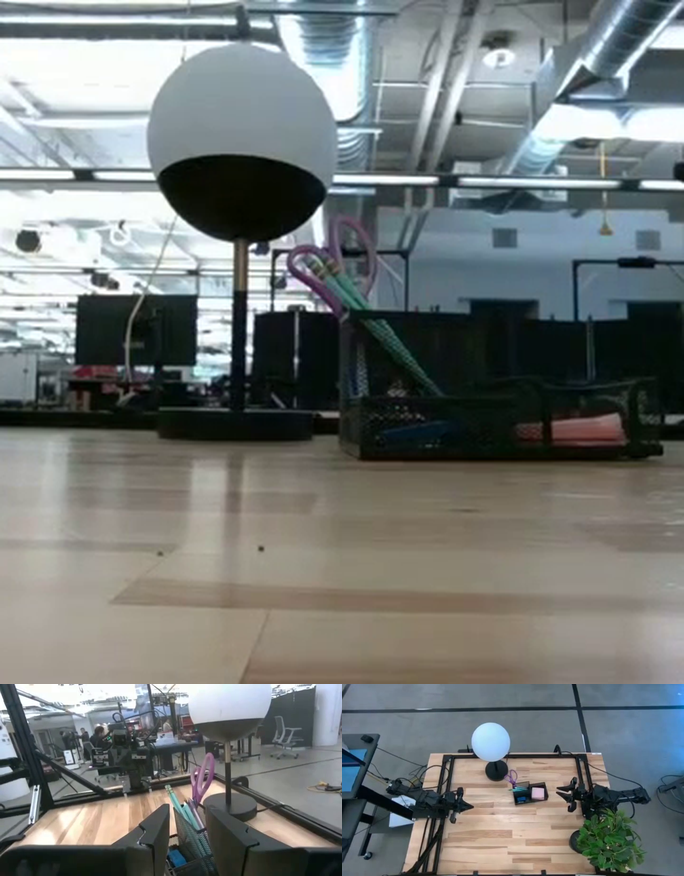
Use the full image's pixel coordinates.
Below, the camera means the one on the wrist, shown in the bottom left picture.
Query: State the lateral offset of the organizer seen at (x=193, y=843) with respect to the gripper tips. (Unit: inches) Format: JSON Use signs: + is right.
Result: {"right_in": 1}
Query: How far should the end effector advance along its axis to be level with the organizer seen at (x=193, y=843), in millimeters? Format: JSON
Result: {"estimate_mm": 139}
